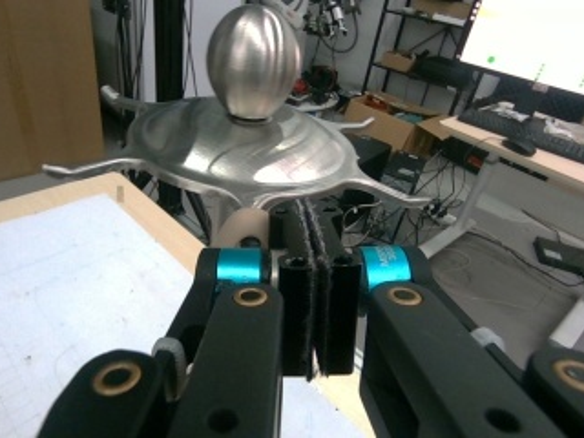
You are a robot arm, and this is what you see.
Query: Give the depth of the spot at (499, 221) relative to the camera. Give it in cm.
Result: 224.4 cm
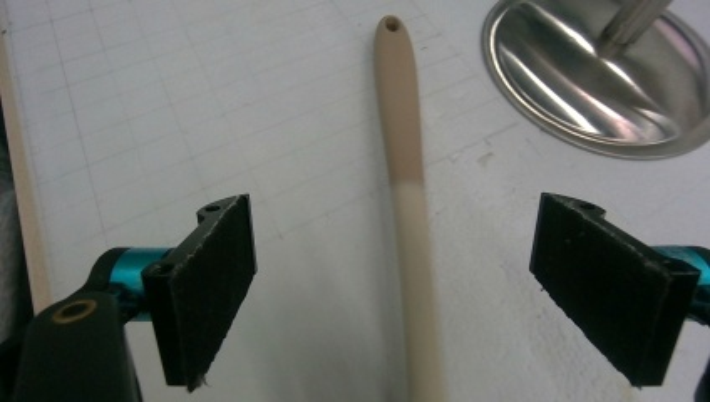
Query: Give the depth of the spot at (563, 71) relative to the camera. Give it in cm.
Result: 21.2 cm
